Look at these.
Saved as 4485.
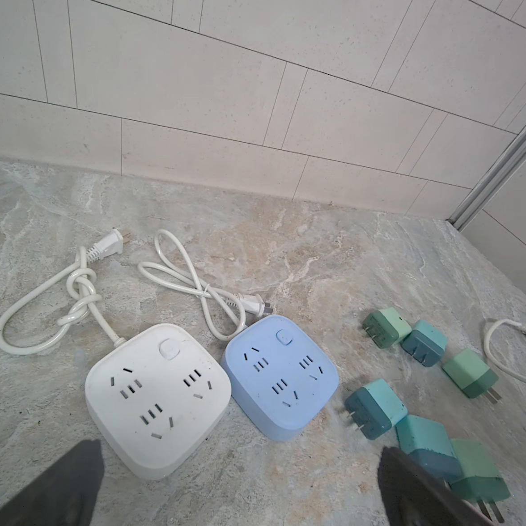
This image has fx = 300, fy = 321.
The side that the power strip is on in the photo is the left.
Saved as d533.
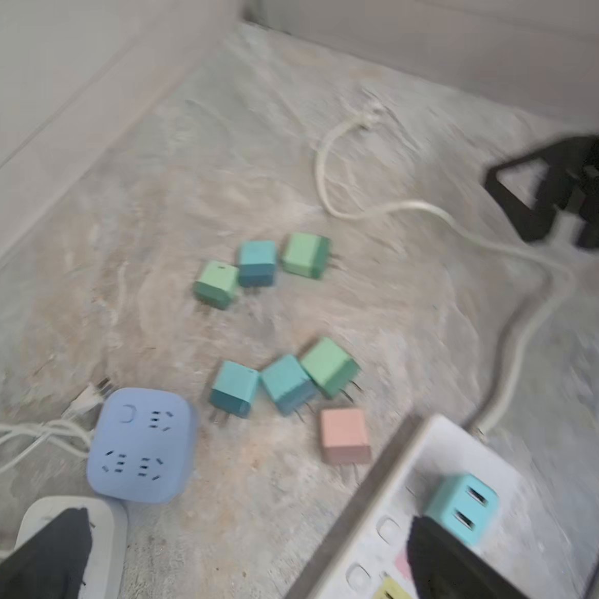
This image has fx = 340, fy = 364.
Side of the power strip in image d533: right.
